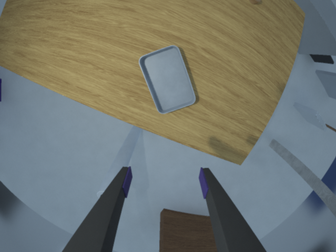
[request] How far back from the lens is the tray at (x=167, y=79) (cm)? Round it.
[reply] From the viewpoint of this photo, the tray at (x=167, y=79) is 36 centimetres away.
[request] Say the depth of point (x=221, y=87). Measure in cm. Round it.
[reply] The camera is separated from point (x=221, y=87) by 37 centimetres.
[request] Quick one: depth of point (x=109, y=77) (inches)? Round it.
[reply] Looking through the camera, point (x=109, y=77) is about 14 inches away.
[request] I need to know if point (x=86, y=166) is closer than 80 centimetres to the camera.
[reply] No.
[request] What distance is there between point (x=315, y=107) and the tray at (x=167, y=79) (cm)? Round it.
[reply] A string stretched from point (x=315, y=107) to the tray at (x=167, y=79) would measure 224 centimetres.
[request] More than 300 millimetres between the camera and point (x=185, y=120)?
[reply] Yes.
